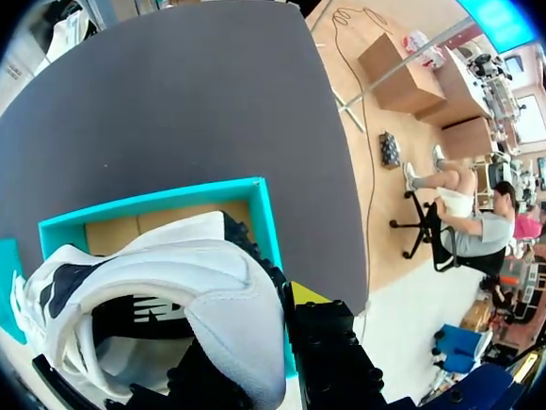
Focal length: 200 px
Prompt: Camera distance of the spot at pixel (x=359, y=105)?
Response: 135.7 cm

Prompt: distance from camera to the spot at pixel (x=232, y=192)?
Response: 25.5 cm

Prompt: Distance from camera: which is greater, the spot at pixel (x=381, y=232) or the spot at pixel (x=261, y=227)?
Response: the spot at pixel (x=381, y=232)

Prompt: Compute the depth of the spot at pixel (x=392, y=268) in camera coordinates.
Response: 134.9 cm

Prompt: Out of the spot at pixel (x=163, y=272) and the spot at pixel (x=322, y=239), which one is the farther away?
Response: the spot at pixel (x=322, y=239)

